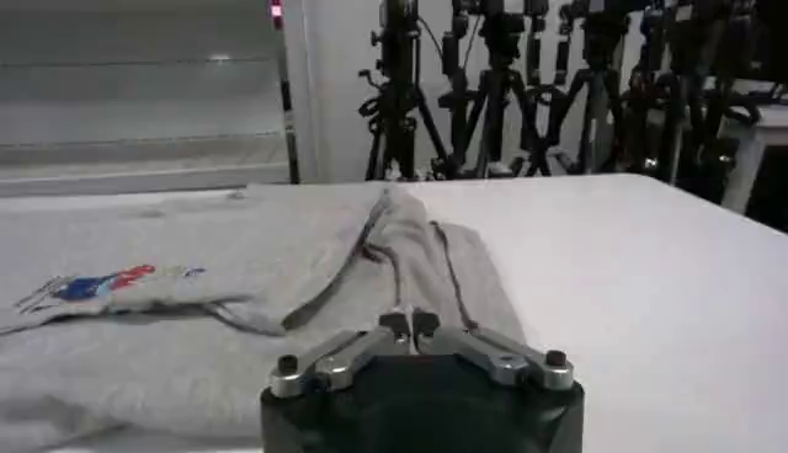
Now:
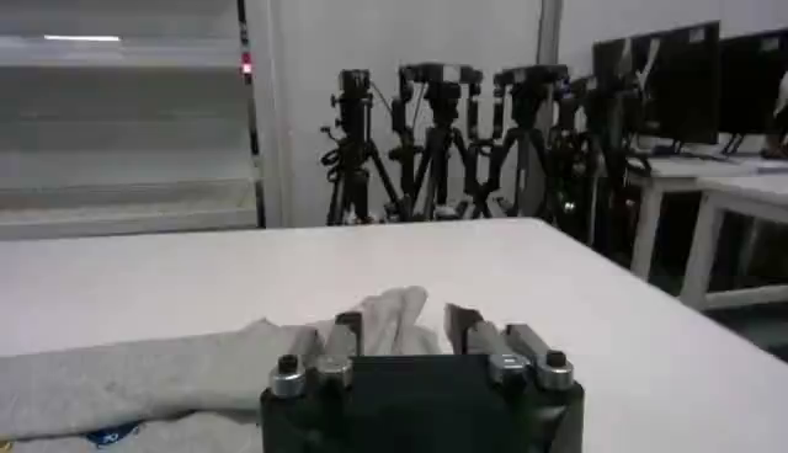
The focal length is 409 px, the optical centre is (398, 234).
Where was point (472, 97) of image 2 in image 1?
[534, 34]
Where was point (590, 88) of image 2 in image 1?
[680, 19]
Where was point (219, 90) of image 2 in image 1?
[246, 32]
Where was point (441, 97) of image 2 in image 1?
[501, 32]
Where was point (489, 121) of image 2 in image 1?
[551, 63]
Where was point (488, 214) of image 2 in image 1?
[547, 173]
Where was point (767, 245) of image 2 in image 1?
out of view
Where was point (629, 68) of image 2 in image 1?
out of view
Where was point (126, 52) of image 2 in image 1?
out of view
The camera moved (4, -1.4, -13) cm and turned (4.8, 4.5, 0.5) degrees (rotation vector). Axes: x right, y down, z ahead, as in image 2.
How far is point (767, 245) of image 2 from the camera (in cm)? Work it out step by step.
Same point in image 1: out of view, so can't triangulate
Depth ~ 200.9 cm
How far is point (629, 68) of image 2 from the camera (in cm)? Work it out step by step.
Same point in image 1: out of view, so can't triangulate
Depth ~ 145.6 cm
